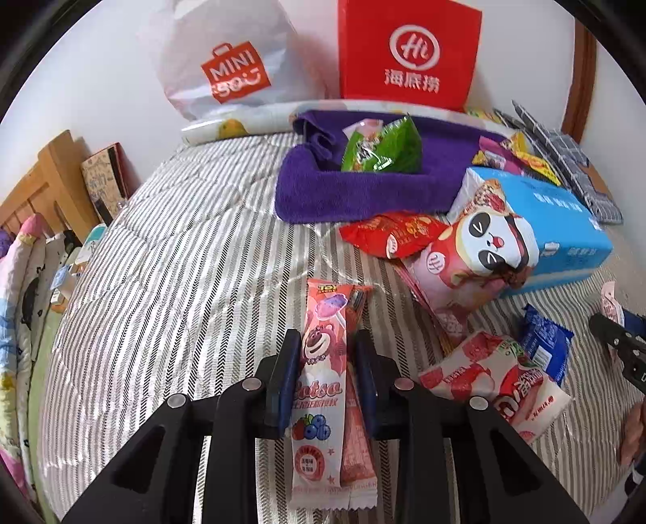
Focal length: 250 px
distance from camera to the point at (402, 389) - 72 millimeters
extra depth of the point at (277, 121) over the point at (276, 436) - 241 millimeters
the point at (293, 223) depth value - 189 millimeters
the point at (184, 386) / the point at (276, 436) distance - 76 millimeters
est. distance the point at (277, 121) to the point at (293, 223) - 220 millimeters
